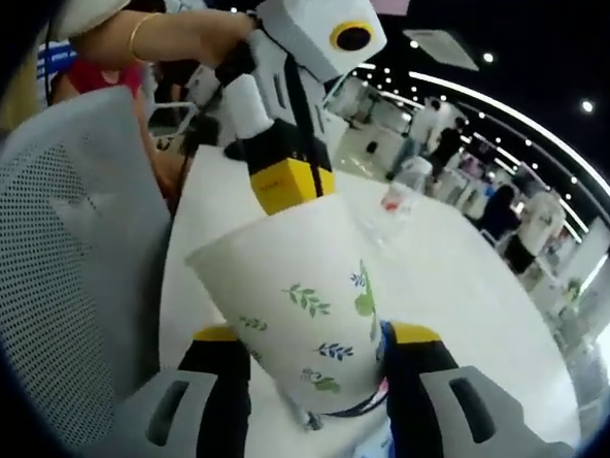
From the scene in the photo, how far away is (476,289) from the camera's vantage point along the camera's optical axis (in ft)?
1.31

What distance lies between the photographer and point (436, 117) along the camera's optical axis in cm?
283.1

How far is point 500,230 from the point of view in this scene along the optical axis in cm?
163.8

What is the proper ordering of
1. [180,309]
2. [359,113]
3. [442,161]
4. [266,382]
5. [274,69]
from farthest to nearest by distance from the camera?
[359,113]
[442,161]
[180,309]
[266,382]
[274,69]

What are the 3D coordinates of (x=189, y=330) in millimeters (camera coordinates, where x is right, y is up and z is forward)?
(-109, -94, 166)

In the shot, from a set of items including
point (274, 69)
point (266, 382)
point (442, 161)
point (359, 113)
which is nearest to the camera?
point (274, 69)

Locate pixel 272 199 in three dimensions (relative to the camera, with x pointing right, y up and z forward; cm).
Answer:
(-1.6, 1.4, 10.3)

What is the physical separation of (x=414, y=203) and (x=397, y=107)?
15.471 feet

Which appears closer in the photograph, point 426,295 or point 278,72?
point 278,72

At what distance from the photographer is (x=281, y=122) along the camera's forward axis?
0.314 ft

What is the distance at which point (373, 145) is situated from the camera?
4238 mm

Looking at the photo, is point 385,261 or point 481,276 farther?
point 481,276

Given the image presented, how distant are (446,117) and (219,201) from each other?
4.01 m

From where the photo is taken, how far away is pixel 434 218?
0.66 meters

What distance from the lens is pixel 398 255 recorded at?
0.39m

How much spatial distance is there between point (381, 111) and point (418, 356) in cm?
503.3

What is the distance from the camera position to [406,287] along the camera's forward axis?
32.3cm

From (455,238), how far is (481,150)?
302.0 centimetres

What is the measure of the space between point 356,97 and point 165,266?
4.95 meters

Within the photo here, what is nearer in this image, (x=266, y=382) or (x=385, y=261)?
(x=266, y=382)

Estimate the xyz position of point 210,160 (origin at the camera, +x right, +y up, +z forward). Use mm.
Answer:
(-204, 147, 424)

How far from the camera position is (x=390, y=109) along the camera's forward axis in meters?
3.97

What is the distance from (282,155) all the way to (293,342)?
78mm
